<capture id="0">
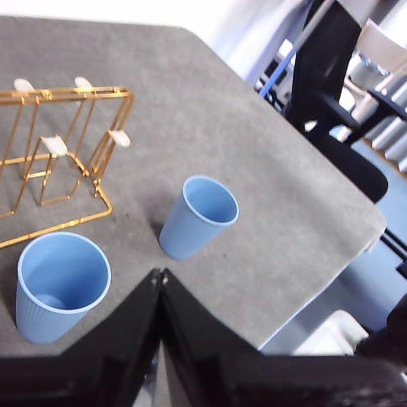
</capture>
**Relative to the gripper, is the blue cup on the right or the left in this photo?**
left

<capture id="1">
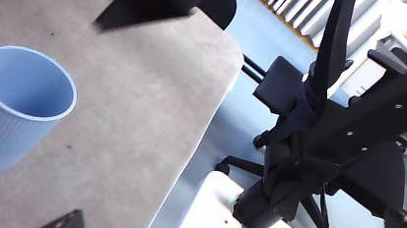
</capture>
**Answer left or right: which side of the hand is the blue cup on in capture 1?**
left

